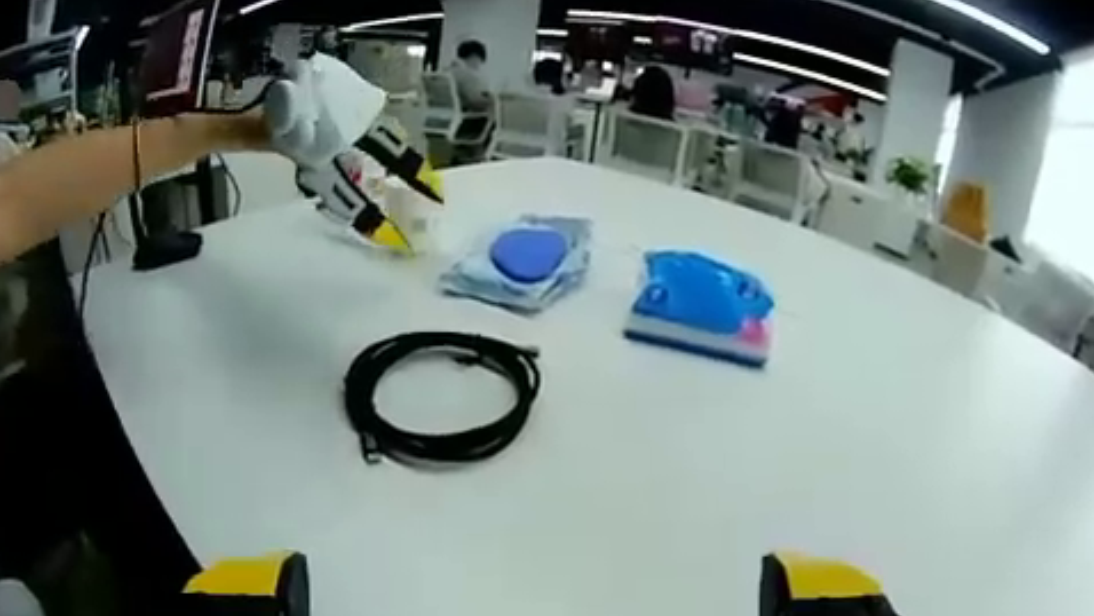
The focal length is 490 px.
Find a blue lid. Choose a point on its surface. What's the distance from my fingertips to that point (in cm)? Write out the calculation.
Where the fingertips would meet: pixel (562, 540), depth ≈ 12.8 cm
Blue lid: pixel (529, 255), depth ≈ 52.8 cm
Forward = object depth - fingertip depth = 52.8 - 12.8 = 40.0 cm
Right of the fingertips ≈ -0.3 cm
Down from the fingertips ≈ -15.1 cm
Distance = sqrt(forward^2 + right^2 + down^2) = sqrt(40.0^2 + (-0.3)^2 + (-15.1)^2) = 42.8 cm
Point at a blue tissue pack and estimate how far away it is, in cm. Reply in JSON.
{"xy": [706, 308], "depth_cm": 40.6}
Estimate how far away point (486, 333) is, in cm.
40.9
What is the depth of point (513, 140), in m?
3.168
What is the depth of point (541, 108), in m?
2.951
